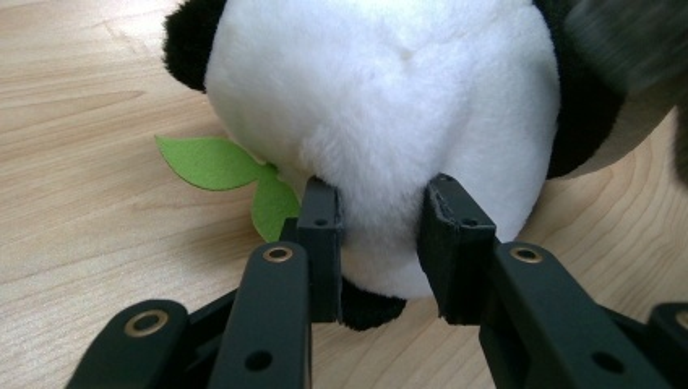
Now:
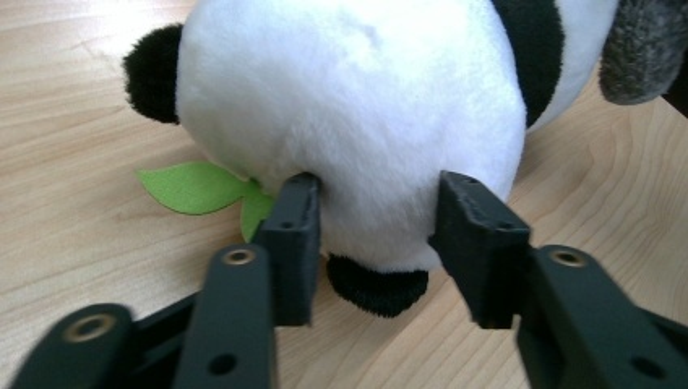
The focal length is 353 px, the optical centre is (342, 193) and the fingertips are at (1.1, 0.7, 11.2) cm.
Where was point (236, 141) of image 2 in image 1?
[256, 132]
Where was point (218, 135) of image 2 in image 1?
[240, 121]
